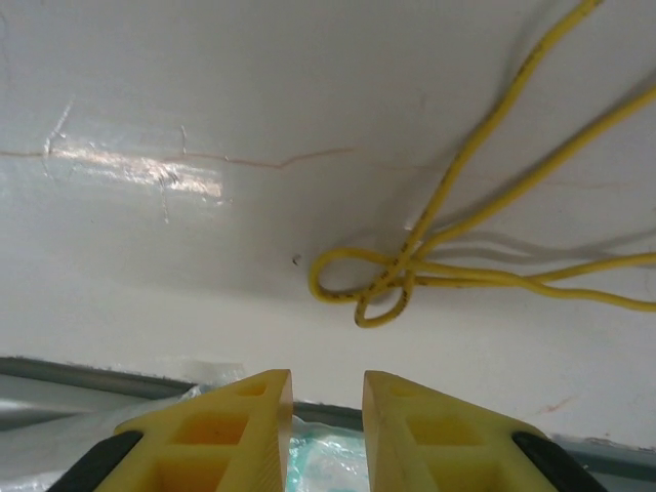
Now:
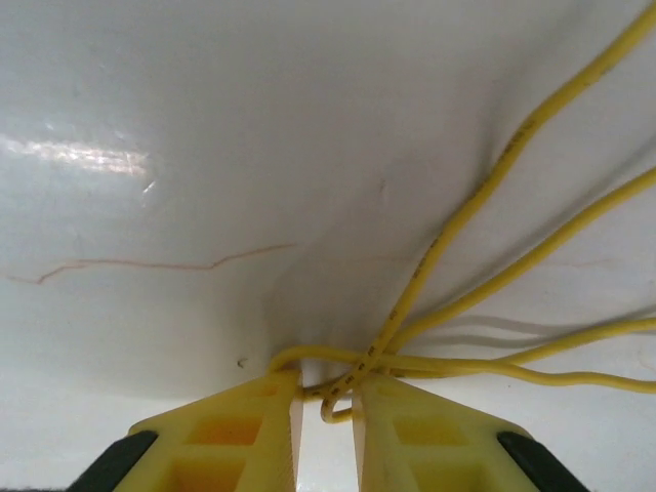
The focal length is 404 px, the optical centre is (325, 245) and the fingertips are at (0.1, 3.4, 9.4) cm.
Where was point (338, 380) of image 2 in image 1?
[366, 287]
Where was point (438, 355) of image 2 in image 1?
[457, 264]
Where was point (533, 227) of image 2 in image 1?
[542, 146]
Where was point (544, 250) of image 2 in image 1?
[547, 168]
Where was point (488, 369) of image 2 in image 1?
[506, 282]
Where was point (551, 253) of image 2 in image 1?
[553, 171]
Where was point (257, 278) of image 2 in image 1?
[316, 179]
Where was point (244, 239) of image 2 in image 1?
[309, 142]
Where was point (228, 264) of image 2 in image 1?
[294, 165]
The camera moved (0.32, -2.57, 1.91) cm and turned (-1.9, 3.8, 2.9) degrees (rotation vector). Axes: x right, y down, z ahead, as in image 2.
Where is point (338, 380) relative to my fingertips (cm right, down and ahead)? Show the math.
Match in image 1: (366, 287)
Lens distortion: small
With the camera's turn undone = (366, 287) rotated by (1.9, -3.8, -2.9) degrees = (341, 272)
Disparity in y = 272 - 380 = -108 px
Pixels from centre = 272 - 245 = 27 px
Depth = (focal length × move down - pixels from centre × move ahead) / disparity = (404 × (-2.57) - 27 × 1.91) / (-108) = (-1038.28 - 51.57) / (-108) = -1089.85 / (-108) = 10.1 cm
Right of the camera = (x - centre x) × depth / focal length = (338 - 325) × 10.1 / 404 = 0.3 cm
Down from the camera = (y - centre y) × depth / focal length = (380 - 245) × 10.1 / 404 = 3.4 cm
From the fingertips = (right, down, depth) - fingertips = (0.3, 3.4, 10.1) - (0.1, 3.4, 9.4) = (0.2, 0.0, 0.7) cm
Would the fingertips close on that exact spot? maybe
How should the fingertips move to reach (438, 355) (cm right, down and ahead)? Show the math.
Match in image 1: (457, 264)
Lens distortion: small
With the camera's turn undone = (457, 264) rotated by (1.9, -3.8, -2.9) degrees = (428, 244)
Disparity in y = 244 - 355 = -111 px
Pixels from centre = 244 - 245 = -1 px
Depth = (focal length × move down - pixels from centre × move ahead) / disparity = (404 × (-2.57) - (-1) × 1.91) / (-111) = (-1038.28 - (-1.91)) / (-111) = -1036.37 / (-111) = 9.3 cm
Right of the camera = (x - centre x) × depth / focal length = (438 - 325) × 9.3 / 404 = 2.6 cm
Down from the camera = (y - centre y) × depth / focal length = (355 - 245) × 9.3 / 404 = 2.5 cm
From the fingertips = (right, down, depth) - fingertips = (2.6, 2.5, 9.3) - (0.1, 3.4, 9.4) = (2.5, -0.9, -0.1) cm
Would the fingertips close on that exact spot? maybe
